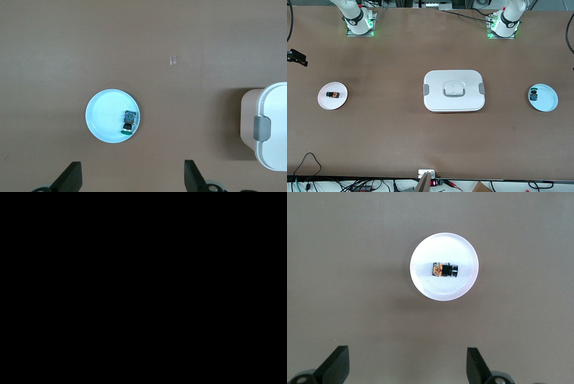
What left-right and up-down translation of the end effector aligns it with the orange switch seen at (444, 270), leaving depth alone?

In its own frame, the gripper should go toward the orange switch seen at (444, 270) by 2.8 inches to the right and 1.5 inches up.

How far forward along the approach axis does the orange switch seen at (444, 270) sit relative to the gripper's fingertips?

The along-axis distance from the fingertips to the orange switch seen at (444, 270) works out to 14.8 inches.

